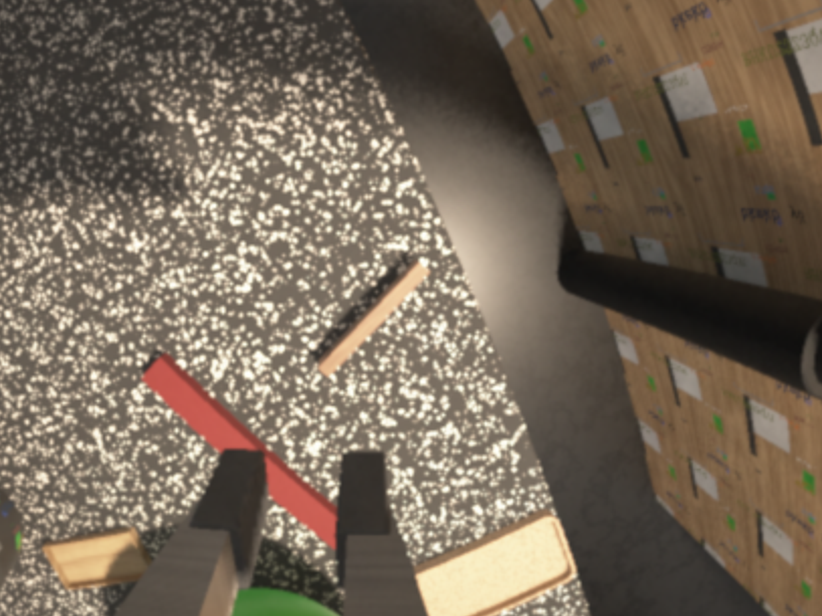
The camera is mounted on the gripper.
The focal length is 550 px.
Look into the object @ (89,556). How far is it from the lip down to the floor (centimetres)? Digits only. 0.8
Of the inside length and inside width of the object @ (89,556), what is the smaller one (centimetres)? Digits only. 4.4
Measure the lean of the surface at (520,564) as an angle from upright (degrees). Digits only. 90
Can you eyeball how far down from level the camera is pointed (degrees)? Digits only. 78
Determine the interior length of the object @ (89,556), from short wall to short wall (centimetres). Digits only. 9.3
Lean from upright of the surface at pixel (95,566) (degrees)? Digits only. 90
